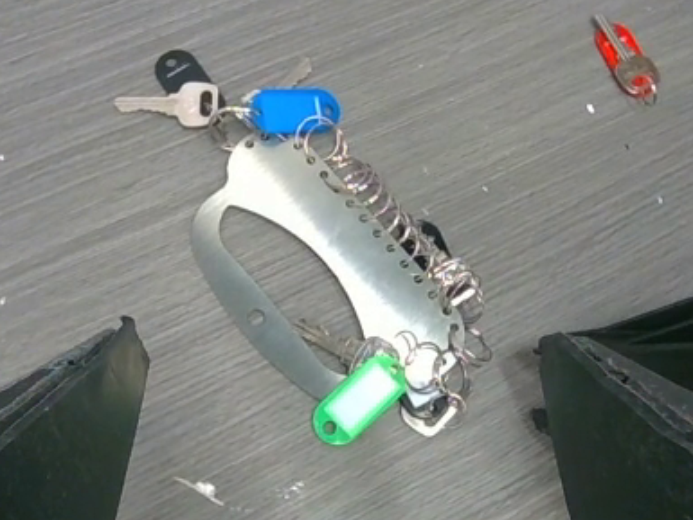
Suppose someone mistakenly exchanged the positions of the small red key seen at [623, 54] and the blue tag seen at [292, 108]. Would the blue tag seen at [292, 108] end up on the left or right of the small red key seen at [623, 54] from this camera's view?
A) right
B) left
A
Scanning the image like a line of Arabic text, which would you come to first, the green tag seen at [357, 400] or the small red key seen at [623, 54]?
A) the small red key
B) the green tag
A
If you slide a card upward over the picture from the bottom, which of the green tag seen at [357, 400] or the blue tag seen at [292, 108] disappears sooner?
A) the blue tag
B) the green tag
B
